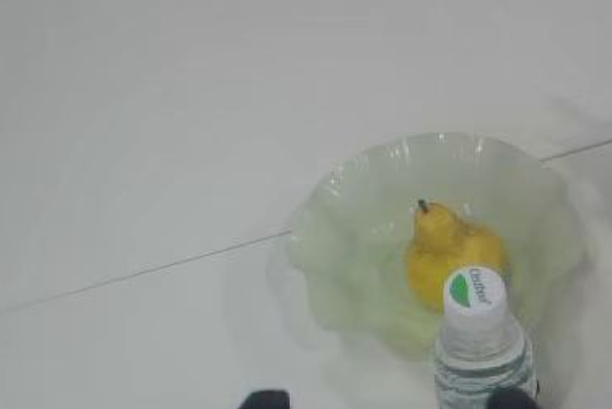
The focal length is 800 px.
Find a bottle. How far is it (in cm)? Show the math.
Pixel: (484, 351)
Edge pixels: (435, 377), (533, 360)
Span in the image = √((533 − 435)² + (377 − 360)²) = 99 px
Physical span ≈ 5.4 cm
Depth = focal length × physical span ÷ span in the image = 800 × 5.4 ÷ 99 = 43.6 cm
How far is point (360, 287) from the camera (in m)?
0.626
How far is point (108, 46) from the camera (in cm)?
93.2
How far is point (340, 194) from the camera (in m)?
0.650
